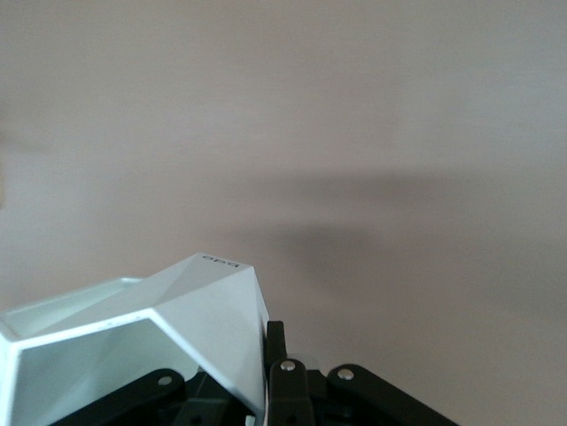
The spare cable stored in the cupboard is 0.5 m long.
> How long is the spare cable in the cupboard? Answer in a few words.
0.5 m
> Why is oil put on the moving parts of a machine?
Oil reduces friction and wear between the parts.
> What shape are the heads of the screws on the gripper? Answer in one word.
Round
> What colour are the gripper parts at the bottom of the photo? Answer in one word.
Black
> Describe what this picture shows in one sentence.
A white object with flat, angled faces sits at the lower left beside parts of a gripper, in front of a plain, blurry beige-grey background.
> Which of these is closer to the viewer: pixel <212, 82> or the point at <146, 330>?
The point at <146, 330>
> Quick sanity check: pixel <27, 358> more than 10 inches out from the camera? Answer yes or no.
No
